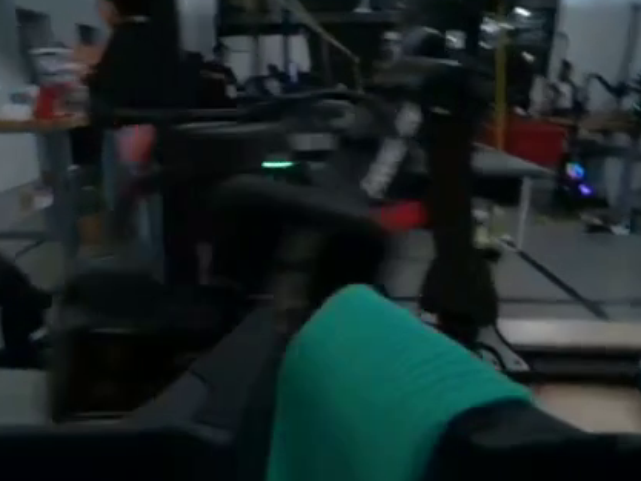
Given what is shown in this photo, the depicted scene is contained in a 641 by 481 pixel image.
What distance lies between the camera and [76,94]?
2.589 metres

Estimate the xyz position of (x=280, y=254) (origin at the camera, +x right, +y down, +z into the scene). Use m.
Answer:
(-0.014, 0.005, 0.175)

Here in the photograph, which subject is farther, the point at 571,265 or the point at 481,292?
the point at 571,265

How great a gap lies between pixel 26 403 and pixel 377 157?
1956 millimetres

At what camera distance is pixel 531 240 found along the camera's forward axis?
4137 mm

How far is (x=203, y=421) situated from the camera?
0.191ft

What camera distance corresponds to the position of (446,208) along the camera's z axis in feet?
1.849

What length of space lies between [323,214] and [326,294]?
3.2 cm

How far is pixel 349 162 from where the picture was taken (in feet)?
1.169

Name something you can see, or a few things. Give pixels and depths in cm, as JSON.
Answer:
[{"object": "strip", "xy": [368, 411], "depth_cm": 7.9}]

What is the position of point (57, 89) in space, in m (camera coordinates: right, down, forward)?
(-1.420, -0.815, 2.547)

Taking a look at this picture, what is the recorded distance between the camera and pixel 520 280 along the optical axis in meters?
3.357

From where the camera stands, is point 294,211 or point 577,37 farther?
point 577,37

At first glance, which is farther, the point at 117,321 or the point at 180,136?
the point at 180,136

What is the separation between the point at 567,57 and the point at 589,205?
56.44 inches

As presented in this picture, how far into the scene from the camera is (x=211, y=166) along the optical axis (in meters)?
0.226

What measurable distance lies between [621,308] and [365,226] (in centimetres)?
330.9

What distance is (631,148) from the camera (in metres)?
4.516
